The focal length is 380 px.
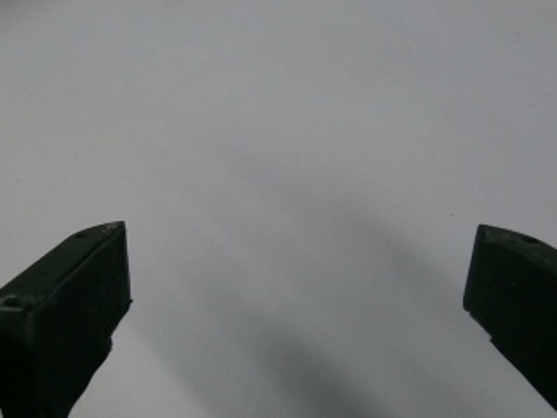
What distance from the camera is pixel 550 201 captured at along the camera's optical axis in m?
0.190

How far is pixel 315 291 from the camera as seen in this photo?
166 millimetres

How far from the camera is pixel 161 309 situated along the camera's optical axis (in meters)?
0.162

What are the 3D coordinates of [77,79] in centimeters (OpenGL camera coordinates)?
(-13.2, 8.5, -24.0)

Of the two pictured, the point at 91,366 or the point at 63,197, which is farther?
the point at 63,197

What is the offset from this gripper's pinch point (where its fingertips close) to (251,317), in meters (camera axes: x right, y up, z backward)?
(-0.014, -0.040, -0.048)

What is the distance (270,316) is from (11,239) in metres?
0.133

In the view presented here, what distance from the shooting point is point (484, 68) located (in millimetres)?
241

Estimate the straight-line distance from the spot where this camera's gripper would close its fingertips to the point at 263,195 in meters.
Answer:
0.081

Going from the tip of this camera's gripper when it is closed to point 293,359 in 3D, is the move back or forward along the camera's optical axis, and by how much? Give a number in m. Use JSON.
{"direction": "forward", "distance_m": 0.039}

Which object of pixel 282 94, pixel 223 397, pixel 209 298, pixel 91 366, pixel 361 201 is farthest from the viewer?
pixel 282 94

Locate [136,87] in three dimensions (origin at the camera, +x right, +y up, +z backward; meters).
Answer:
(-0.090, 0.077, -0.235)

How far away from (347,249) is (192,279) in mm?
72

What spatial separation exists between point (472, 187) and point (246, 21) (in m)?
0.189

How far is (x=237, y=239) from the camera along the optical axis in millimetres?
179

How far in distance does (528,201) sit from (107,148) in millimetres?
221

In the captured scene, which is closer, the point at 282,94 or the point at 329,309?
the point at 329,309

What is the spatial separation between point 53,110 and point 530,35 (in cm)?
31.2

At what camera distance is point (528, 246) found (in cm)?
8.0

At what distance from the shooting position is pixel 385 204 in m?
0.190

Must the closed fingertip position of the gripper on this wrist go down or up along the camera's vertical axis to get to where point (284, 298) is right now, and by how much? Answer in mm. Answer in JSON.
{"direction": "down", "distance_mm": 32}

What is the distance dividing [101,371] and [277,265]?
0.085 m

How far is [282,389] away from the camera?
146 mm

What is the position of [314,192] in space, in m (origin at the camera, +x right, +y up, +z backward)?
(0.018, 0.008, -0.193)

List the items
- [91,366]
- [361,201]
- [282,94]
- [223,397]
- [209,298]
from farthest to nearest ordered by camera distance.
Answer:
[282,94] → [361,201] → [209,298] → [223,397] → [91,366]

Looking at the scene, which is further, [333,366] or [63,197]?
[63,197]

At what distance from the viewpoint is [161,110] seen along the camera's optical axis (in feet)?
0.736
